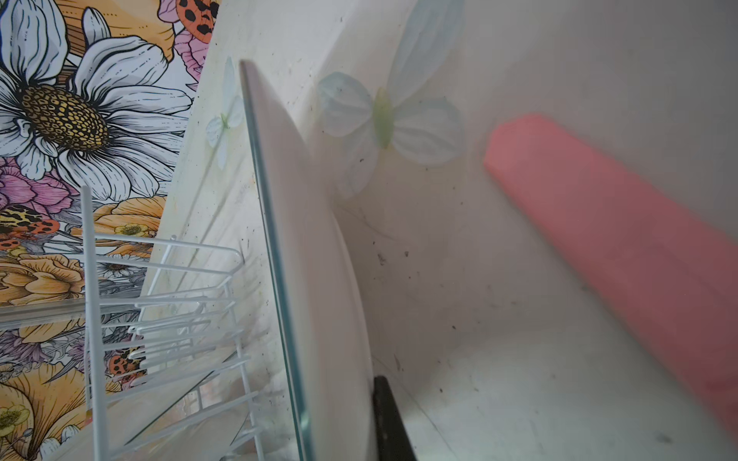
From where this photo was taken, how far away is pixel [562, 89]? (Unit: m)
Approximately 0.090 meters.

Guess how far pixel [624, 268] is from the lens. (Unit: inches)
I'd say 2.9 inches.

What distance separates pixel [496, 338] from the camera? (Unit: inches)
4.2 inches, roughly.

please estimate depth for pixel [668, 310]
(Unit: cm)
That's 6.7 centimeters.

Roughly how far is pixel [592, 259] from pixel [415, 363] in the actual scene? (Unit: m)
They're about 0.086 meters apart.

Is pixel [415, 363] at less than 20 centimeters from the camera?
yes

